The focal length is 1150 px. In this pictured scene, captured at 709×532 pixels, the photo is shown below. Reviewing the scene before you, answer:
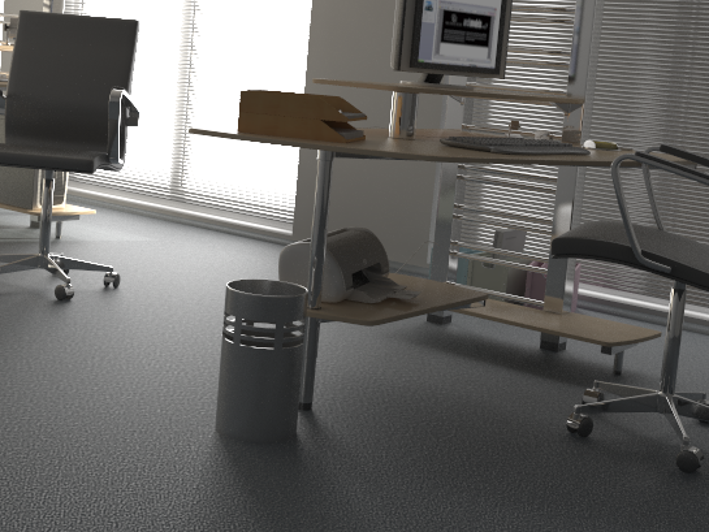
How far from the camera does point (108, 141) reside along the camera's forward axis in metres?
4.17

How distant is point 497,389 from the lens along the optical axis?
3.57 m

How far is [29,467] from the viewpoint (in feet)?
8.40

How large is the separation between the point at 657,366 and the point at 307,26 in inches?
108

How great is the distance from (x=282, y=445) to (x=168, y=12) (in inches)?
156

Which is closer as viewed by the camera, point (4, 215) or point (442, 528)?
point (442, 528)

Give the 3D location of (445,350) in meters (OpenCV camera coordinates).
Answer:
(0.31, 0.29, 3.99)

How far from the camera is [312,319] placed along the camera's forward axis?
3.12 m

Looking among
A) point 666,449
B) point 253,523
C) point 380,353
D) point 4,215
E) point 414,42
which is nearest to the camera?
point 253,523

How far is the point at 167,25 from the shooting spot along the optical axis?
20.7 ft

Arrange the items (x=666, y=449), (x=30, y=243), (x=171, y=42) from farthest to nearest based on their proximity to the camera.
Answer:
(x=171, y=42)
(x=30, y=243)
(x=666, y=449)

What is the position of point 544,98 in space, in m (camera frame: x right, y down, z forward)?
(0.62, -0.55, 3.76)

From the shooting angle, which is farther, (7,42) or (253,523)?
(7,42)

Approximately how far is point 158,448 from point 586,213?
9.02 ft

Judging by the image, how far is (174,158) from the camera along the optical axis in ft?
20.8

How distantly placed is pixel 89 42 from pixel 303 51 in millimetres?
1524

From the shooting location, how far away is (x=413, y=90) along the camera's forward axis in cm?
342

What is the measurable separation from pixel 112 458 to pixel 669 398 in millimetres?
1503

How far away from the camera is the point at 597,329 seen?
3.89 m

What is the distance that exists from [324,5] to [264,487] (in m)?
3.48

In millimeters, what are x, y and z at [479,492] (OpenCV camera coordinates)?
(283, 513, 2697)

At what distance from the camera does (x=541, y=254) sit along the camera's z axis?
16.9 ft

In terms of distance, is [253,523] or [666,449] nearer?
[253,523]
